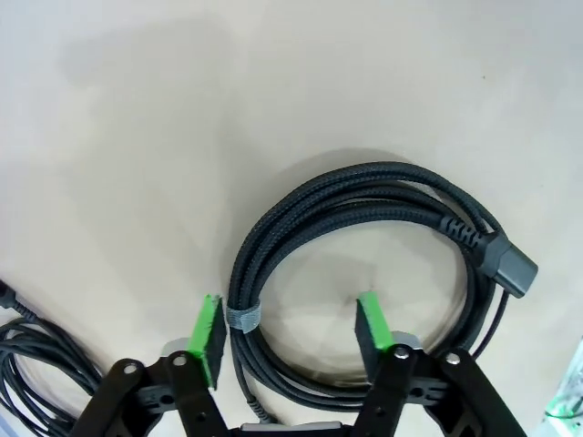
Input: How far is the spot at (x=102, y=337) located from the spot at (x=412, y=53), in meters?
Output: Just about 0.224 meters.
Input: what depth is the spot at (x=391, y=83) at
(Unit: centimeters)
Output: The depth is 12.5 centimeters.
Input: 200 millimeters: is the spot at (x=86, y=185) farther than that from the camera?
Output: no
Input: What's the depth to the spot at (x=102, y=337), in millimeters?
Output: Approximately 171 millimeters.
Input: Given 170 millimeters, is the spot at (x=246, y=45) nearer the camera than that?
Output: yes
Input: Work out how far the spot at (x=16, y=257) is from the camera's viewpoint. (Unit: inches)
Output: The depth is 6.1 inches.
